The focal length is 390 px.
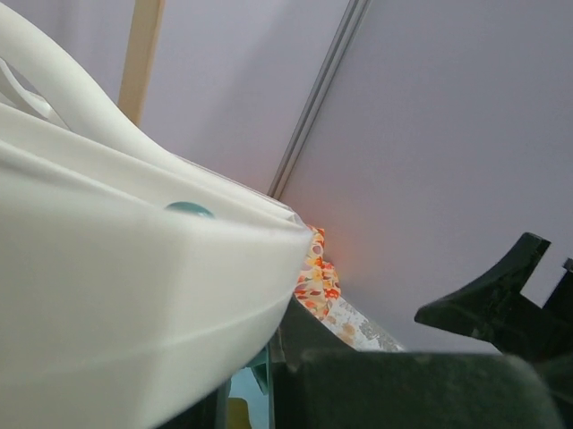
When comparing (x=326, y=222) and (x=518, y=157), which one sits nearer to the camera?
(x=518, y=157)

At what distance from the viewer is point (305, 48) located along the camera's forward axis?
2.587 ft

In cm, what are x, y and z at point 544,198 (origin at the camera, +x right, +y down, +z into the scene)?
(44.6, -2.7, 69.8)

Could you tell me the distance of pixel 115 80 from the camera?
515mm

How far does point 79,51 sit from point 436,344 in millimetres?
845

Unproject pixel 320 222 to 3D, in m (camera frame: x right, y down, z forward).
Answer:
(0.082, 0.019, 0.975)

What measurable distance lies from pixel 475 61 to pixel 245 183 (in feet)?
1.712

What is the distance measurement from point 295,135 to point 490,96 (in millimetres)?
414

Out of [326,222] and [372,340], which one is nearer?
[372,340]

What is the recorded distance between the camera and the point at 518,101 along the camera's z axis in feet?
2.282

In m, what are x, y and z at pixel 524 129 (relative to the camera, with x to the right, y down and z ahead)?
(0.411, -0.148, 0.698)

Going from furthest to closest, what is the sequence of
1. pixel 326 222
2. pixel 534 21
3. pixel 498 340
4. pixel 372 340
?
pixel 326 222
pixel 372 340
pixel 534 21
pixel 498 340

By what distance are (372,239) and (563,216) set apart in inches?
13.82

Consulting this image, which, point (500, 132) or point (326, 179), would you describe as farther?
point (326, 179)

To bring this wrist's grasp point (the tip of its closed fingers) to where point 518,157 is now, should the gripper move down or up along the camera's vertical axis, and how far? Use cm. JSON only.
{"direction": "up", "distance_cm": 12.1}

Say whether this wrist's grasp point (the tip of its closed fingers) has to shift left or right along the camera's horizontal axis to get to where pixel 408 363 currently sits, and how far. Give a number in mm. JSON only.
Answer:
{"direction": "right", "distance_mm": 24}

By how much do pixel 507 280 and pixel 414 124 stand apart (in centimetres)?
53.7

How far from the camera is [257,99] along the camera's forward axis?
0.766m

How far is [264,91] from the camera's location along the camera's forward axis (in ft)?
2.520

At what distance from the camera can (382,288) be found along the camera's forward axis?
0.903m

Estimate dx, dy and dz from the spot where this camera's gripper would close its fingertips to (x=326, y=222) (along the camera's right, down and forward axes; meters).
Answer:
(0.110, 0.001, 0.815)

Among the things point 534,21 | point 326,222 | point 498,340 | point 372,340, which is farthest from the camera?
point 326,222

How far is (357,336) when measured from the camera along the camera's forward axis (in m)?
0.805

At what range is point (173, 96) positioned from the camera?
23.64 inches

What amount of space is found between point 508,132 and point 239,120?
49.1 centimetres

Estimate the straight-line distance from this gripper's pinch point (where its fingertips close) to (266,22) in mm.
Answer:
631

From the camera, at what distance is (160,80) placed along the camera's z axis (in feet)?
1.857
